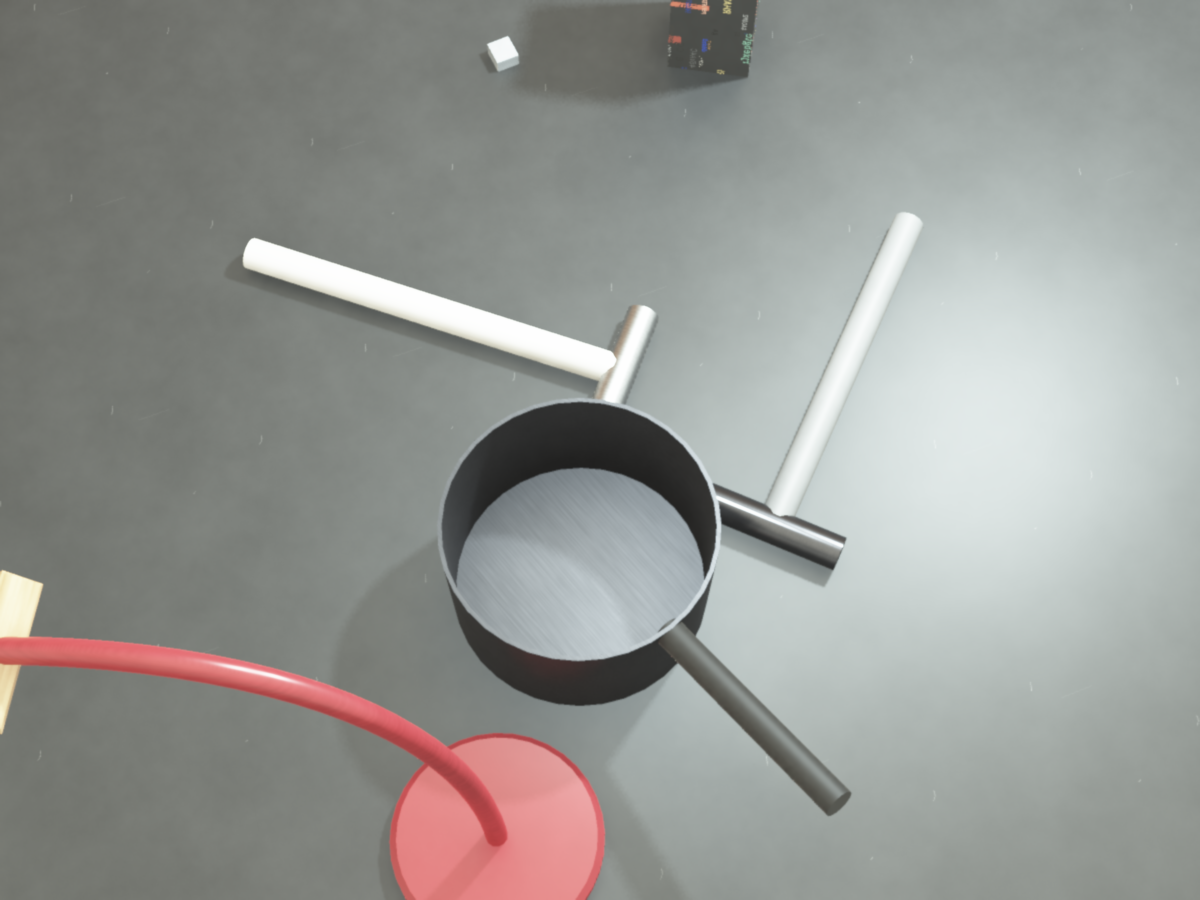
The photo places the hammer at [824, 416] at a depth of 1.44 m.
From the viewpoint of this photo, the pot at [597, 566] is 1.41 m away.
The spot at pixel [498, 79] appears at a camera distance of 1.60 m.
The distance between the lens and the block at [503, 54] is 1.59 m.
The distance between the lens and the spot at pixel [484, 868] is 1.30 m.
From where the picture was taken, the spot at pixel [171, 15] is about 1.63 m away.
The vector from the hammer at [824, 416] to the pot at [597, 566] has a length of 0.21 m.
